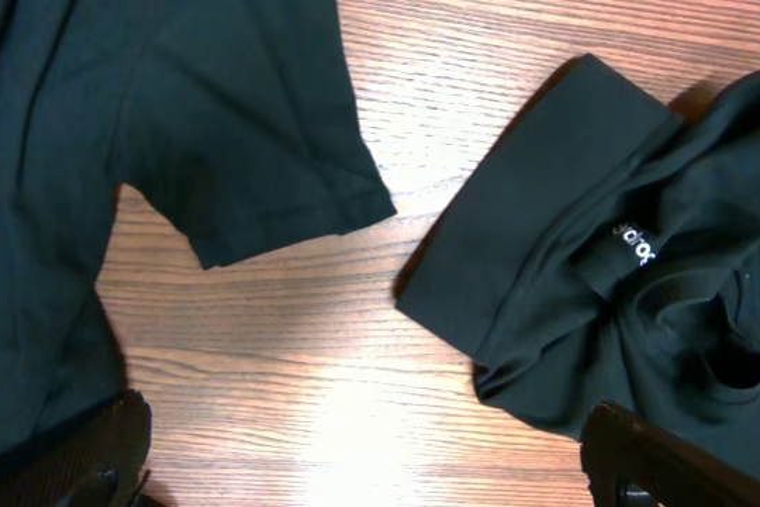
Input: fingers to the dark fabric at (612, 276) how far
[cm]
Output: About 21.0 cm.
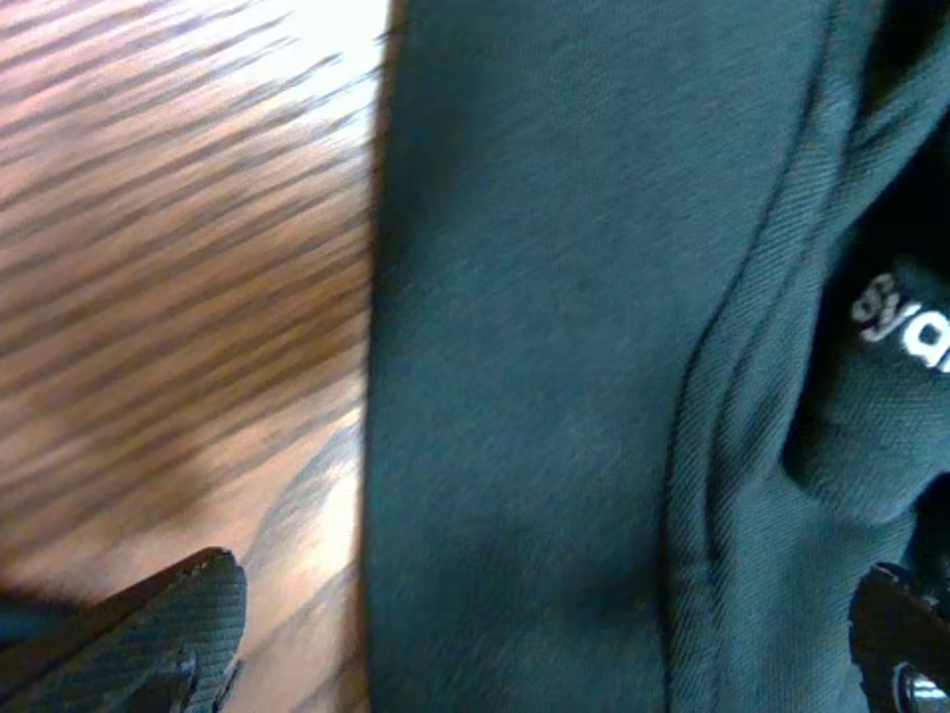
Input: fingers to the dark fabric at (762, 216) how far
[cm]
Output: About 7.1 cm.
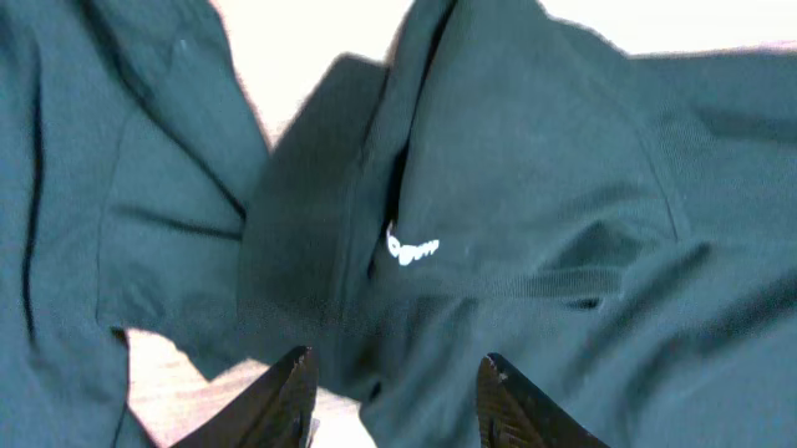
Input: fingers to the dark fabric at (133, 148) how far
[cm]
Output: About 20.0 cm.
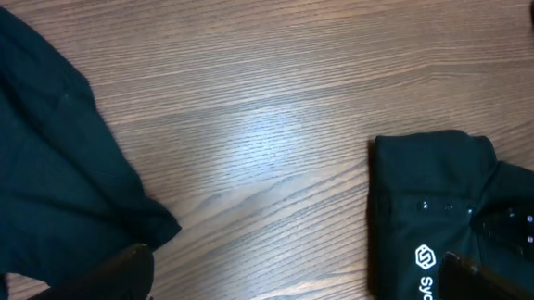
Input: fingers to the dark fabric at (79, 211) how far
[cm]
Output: About 27.2 cm.
